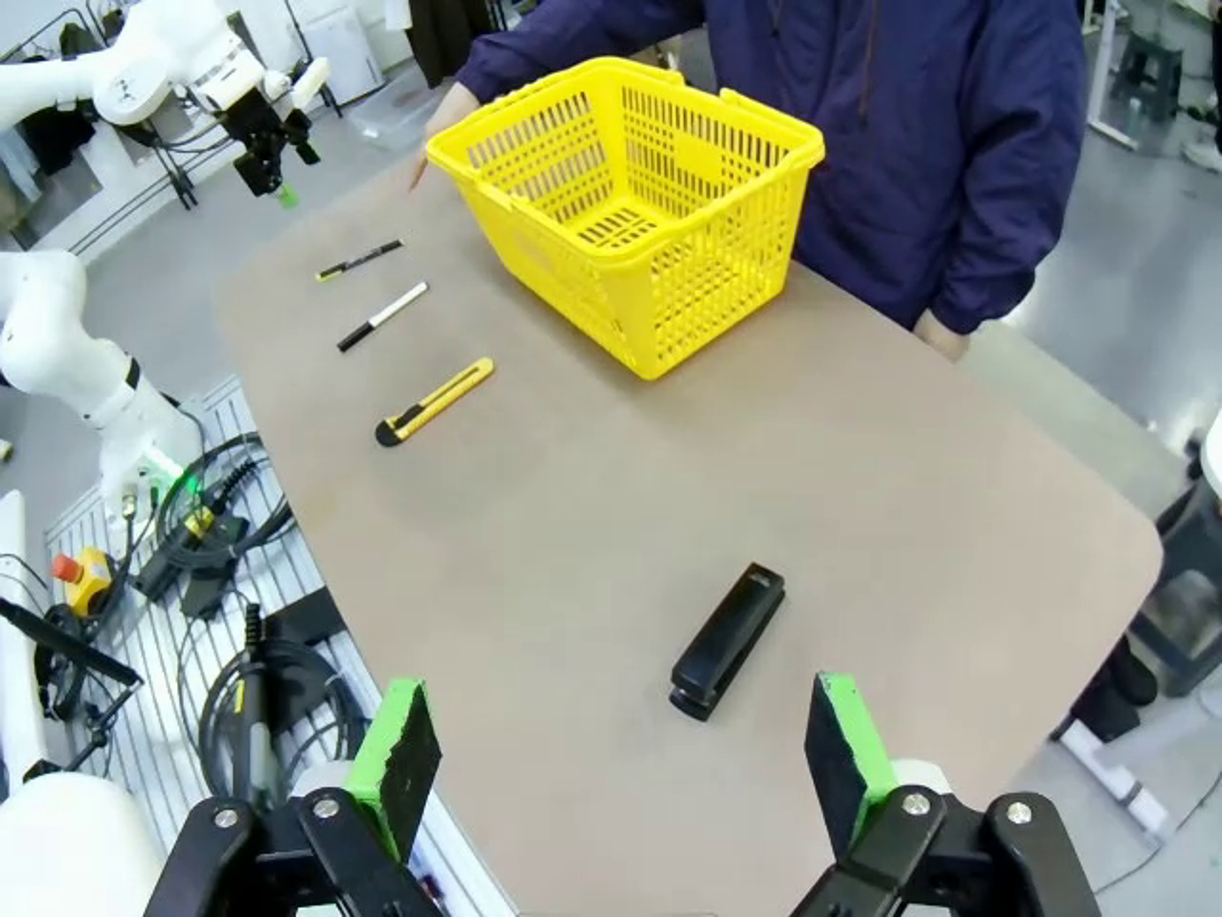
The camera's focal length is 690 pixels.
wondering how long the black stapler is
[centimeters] 12.1
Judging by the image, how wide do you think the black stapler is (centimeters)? 3.7
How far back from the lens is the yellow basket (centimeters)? 82.3
